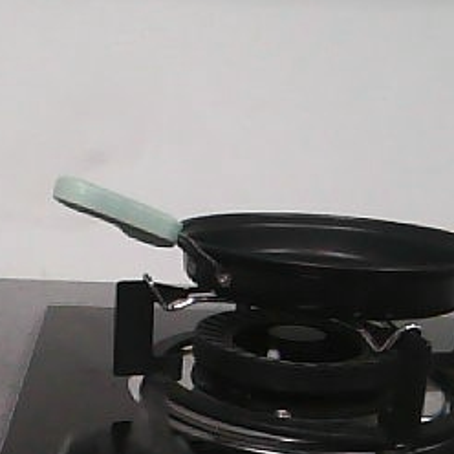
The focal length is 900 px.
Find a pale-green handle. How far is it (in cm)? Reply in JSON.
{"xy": [114, 209], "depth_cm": 40.5}
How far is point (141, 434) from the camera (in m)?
0.12
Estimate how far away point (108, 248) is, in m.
0.74
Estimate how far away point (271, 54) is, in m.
0.70
